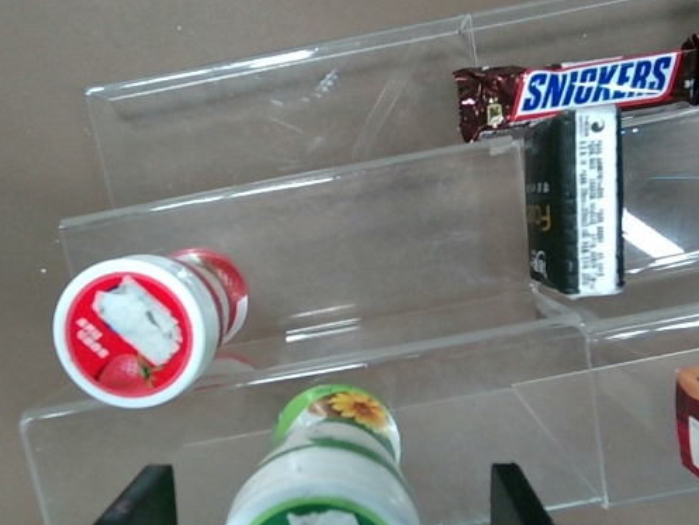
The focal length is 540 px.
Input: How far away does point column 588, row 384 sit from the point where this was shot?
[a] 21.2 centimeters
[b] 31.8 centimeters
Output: a
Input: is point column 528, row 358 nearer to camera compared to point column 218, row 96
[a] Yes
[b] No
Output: a
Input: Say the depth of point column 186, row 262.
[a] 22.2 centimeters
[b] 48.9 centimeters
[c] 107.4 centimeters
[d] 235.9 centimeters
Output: a
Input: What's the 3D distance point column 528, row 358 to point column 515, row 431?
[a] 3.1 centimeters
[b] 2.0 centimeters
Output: a
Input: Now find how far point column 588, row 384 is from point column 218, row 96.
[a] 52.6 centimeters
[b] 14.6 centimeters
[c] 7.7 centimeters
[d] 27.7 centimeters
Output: d
